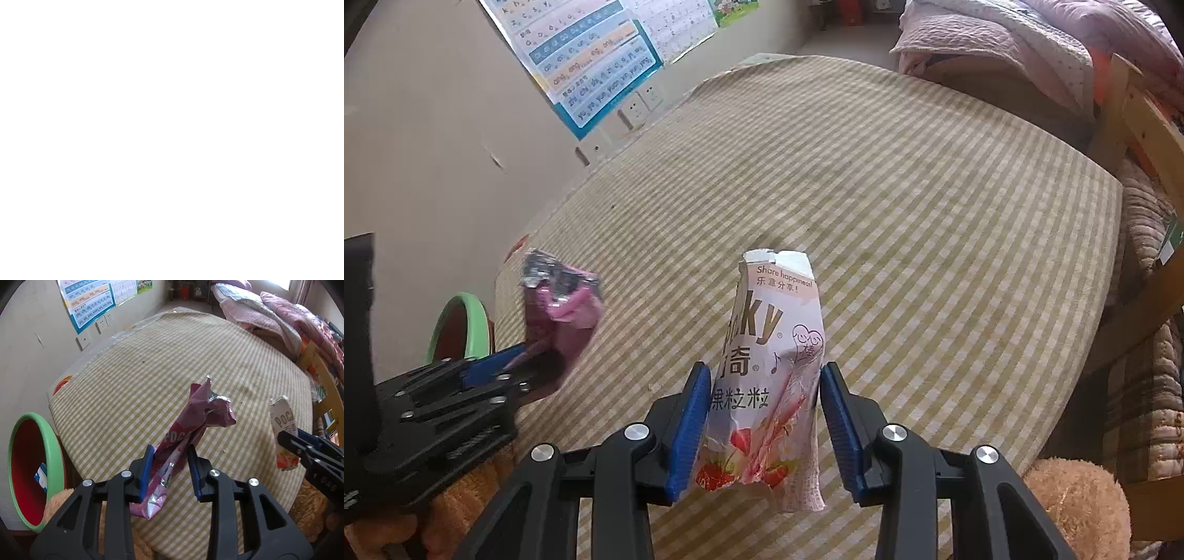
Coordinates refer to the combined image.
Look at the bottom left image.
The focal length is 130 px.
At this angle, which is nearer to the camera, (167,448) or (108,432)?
(167,448)

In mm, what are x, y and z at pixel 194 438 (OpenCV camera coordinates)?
(19, 19, 109)

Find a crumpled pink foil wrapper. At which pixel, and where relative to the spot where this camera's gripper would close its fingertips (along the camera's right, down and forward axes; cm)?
(193,426), offset (1.8, -2.6, -2.9)

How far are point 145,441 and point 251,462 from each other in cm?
14.8

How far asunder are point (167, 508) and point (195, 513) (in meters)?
0.03

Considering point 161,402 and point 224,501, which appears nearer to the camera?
point 224,501

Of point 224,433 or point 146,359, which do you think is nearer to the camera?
point 224,433

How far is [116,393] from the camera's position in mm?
202

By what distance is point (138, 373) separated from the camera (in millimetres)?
220

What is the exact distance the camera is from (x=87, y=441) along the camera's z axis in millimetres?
166

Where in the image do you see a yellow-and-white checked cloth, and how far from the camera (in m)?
(193, 351), 0.247 m

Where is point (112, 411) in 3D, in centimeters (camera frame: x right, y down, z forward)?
(-8.9, -0.6, 18.7)

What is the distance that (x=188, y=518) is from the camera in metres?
0.12

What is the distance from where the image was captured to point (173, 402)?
19.3 centimetres

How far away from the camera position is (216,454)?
0.16m

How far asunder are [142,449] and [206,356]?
0.676 ft

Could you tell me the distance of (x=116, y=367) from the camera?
23.2cm

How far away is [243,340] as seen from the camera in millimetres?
280

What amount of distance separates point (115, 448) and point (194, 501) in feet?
0.40

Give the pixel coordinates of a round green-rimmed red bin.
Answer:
(54,459)
